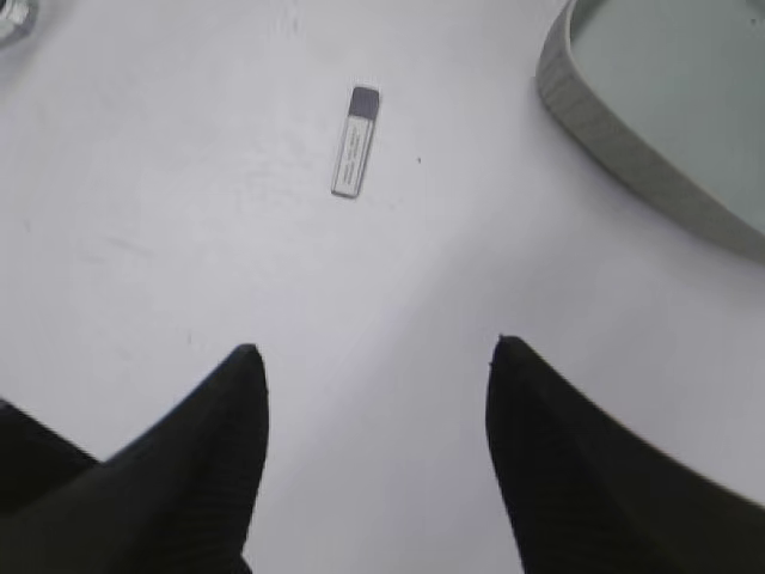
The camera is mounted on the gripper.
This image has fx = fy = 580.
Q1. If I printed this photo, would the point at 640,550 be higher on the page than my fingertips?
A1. no

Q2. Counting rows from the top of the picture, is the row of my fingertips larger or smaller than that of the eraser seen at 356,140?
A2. larger

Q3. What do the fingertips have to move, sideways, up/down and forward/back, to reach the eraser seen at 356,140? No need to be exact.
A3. left: 1 cm, then up: 0 cm, then forward: 23 cm

